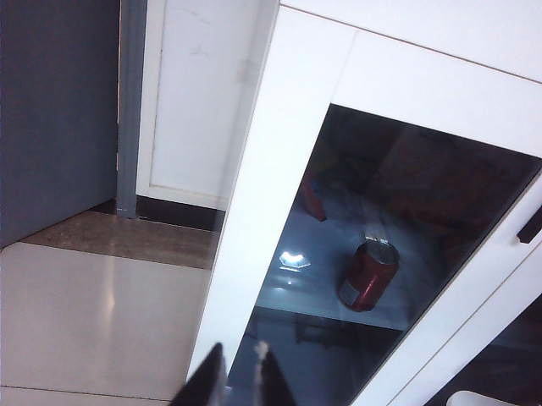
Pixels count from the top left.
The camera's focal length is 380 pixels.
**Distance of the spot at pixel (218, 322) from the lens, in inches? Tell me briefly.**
Around 23.0 inches.

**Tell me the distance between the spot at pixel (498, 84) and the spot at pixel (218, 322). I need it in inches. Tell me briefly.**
They're about 18.6 inches apart.

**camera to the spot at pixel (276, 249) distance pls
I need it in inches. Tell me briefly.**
The spot at pixel (276, 249) sits about 21.0 inches away.

